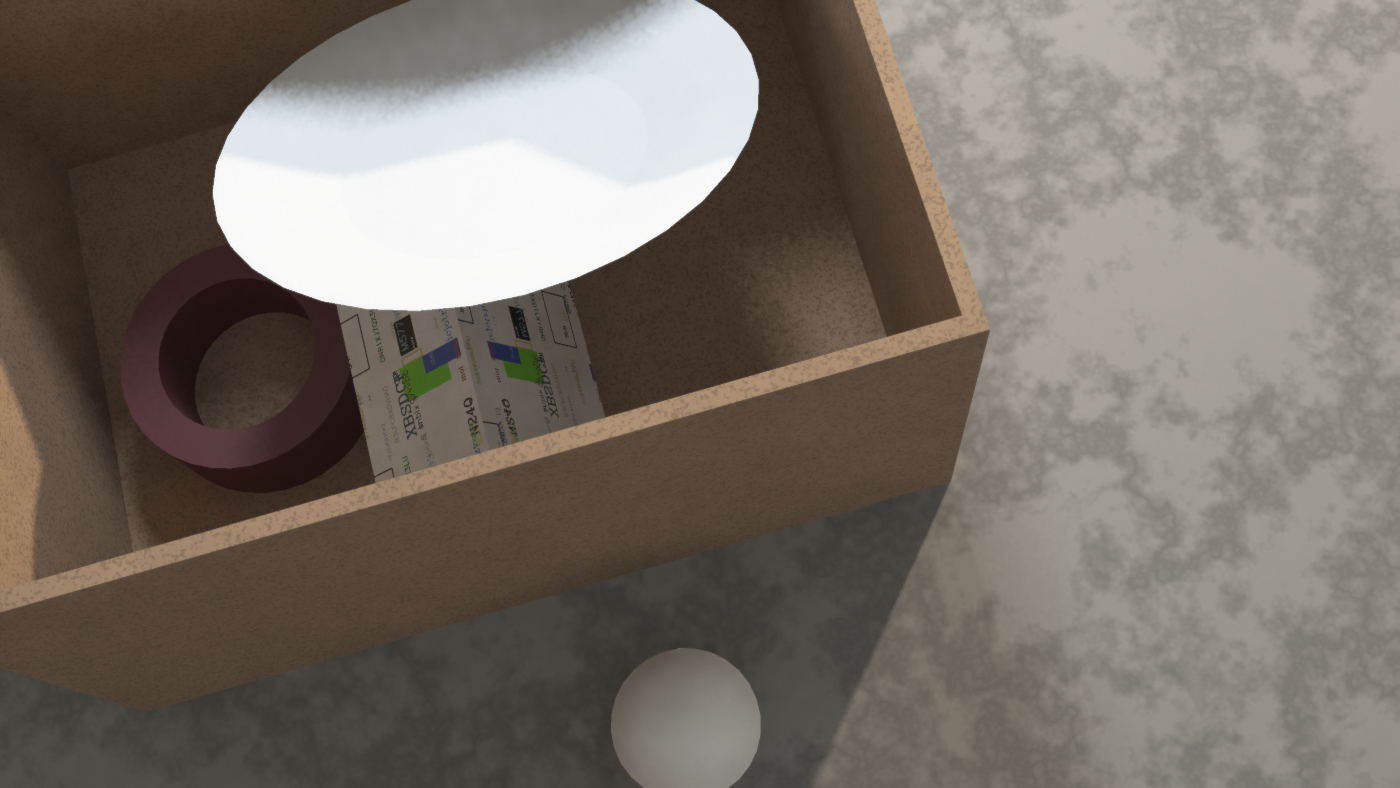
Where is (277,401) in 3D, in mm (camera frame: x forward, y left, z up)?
(846, 211, -4)

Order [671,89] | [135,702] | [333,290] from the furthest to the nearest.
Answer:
[135,702], [671,89], [333,290]

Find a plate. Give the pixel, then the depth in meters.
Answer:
[483, 147], 0.726 meters

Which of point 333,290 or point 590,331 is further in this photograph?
point 590,331

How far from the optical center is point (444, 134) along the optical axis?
0.738m

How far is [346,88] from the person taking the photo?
29.96 inches

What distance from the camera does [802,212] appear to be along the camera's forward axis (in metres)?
0.854

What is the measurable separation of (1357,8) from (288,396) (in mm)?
579

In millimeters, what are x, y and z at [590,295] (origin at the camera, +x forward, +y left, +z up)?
(850, 55, 49)

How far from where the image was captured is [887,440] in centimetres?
70.7

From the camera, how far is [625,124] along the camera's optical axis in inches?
28.44

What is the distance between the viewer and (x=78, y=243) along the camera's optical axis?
0.878m

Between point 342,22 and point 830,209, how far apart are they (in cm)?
25.9

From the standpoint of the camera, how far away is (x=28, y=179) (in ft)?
2.727

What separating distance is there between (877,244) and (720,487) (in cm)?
14.5

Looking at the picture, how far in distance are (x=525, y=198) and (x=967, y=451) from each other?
257mm

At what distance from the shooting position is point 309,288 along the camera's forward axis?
25.49 inches

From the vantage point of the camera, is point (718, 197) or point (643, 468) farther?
point (718, 197)
